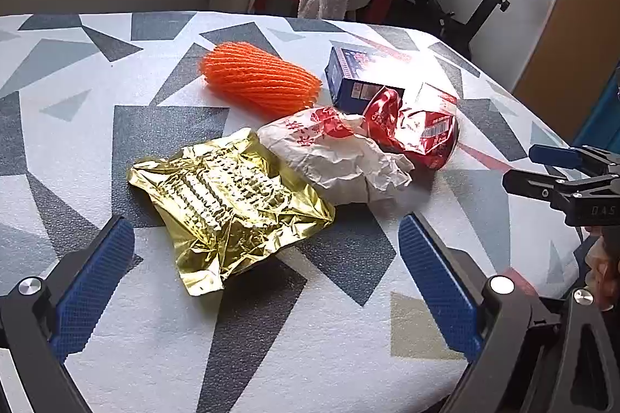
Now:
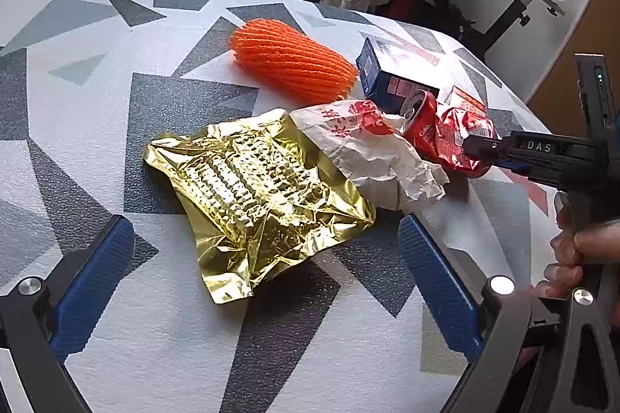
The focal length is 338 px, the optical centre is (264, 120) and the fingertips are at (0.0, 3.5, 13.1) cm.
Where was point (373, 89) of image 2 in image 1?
[338, 96]
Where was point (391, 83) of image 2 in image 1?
[355, 88]
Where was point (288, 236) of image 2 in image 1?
[252, 236]
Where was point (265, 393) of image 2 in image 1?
[240, 377]
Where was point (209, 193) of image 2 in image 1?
[183, 205]
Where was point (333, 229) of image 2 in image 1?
[294, 228]
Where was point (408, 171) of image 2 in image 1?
[373, 165]
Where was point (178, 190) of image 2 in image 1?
[158, 204]
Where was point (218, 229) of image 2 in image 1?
[192, 234]
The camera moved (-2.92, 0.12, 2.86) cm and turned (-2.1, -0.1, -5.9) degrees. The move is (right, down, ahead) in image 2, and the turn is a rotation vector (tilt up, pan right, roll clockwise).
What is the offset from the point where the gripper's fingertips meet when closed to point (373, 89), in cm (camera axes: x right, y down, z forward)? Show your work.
Match in image 1: (338, 96)
Lens distortion: too large to triangulate
Depth ≈ 35.8 cm
Right of the camera ≈ 12.0 cm
Down from the camera ≈ -3.4 cm
From the fingertips = (right, down, depth) - fingertips = (12.0, -3.4, 35.8) - (0.0, 3.5, 13.1) = (12.0, -6.9, 22.7) cm
Would closing now pinch that exact spot? no
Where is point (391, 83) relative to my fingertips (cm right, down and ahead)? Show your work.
Match in image 1: (355, 88)
Lens distortion: too large to triangulate
Depth ≈ 34.7 cm
Right of the camera ≈ 13.9 cm
Down from the camera ≈ -4.0 cm
From the fingertips = (right, down, depth) - fingertips = (13.9, -4.0, 34.7) - (0.0, 3.5, 13.1) = (13.9, -7.5, 21.6) cm
Would closing now pinch that exact spot? no
